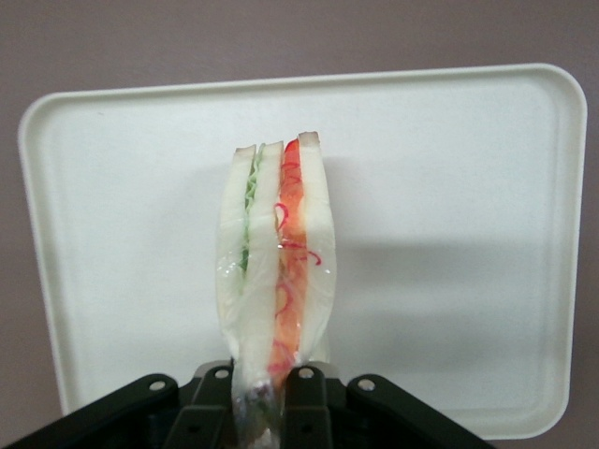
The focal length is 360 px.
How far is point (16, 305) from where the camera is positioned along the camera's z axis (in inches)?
11.01

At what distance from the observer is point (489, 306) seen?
10.41 inches

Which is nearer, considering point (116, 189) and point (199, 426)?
point (199, 426)

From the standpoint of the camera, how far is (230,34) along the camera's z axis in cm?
24.6

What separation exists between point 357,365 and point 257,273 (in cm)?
17.3

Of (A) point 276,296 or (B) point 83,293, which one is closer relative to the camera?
(A) point 276,296

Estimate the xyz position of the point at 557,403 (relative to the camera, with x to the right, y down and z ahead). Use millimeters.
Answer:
(193, 132, 273)

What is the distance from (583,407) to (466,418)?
88 millimetres

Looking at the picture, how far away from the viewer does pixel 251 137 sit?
0.830 ft

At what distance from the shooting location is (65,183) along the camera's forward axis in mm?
262

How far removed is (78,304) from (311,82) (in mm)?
239

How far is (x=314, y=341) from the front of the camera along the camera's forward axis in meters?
0.131

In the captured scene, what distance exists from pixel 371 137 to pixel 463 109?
2.56 inches

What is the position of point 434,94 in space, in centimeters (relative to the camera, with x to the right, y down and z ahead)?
(9.0, -9.1, 24.5)

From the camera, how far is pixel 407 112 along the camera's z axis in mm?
247

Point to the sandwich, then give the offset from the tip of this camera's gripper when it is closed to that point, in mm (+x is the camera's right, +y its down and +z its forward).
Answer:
(276, 271), offset (3, -36, -26)

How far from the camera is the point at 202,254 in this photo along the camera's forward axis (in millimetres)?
267

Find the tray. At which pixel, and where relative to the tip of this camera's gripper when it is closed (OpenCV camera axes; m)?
(449, 187), offset (0.115, -0.082, 0.090)

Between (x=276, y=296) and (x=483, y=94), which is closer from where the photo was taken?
(x=276, y=296)
